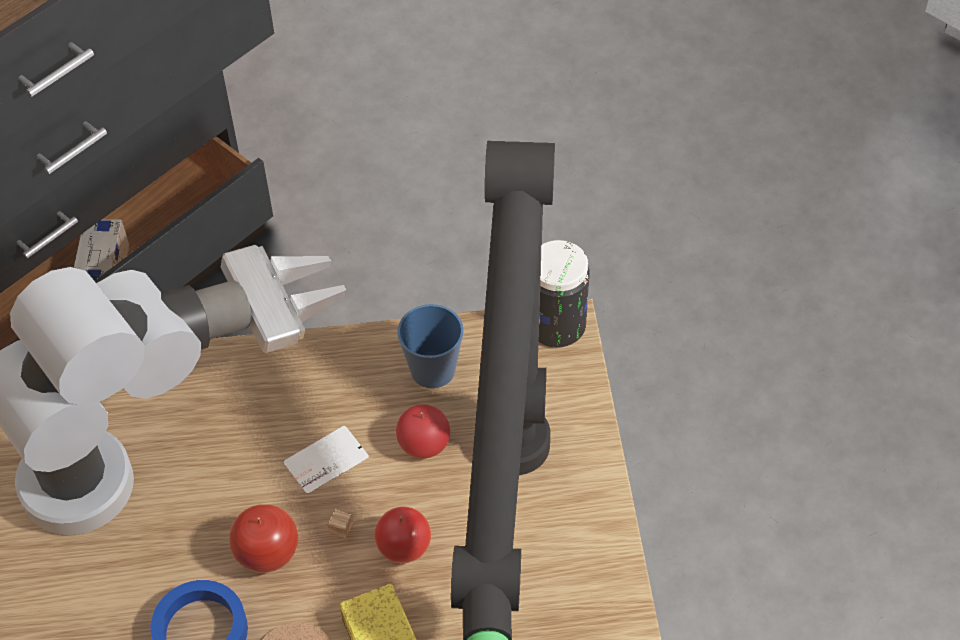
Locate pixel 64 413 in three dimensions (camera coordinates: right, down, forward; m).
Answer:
(-0.431, 0.097, 1.668)

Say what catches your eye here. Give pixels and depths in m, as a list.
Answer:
- cup (431, 340): 1.953 m
- card (326, 459): 1.881 m

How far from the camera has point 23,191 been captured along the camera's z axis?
221.8cm

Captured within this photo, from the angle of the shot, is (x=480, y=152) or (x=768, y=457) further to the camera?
(x=480, y=152)

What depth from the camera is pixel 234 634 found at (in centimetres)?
172.5

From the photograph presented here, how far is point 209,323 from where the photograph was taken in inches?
71.44

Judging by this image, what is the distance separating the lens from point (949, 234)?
2860mm

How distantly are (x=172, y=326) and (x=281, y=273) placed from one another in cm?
17.2

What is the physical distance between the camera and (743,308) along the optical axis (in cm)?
277.0

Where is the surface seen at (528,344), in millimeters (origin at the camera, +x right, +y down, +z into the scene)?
(49, 25, 1624)

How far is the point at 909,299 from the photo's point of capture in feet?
9.11

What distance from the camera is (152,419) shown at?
75.53 inches

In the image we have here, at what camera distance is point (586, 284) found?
1.90 m

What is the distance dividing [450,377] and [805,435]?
892mm

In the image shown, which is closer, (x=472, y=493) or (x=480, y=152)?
(x=472, y=493)

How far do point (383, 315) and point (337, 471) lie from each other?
919 mm

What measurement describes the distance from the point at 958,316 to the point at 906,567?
19.90 inches
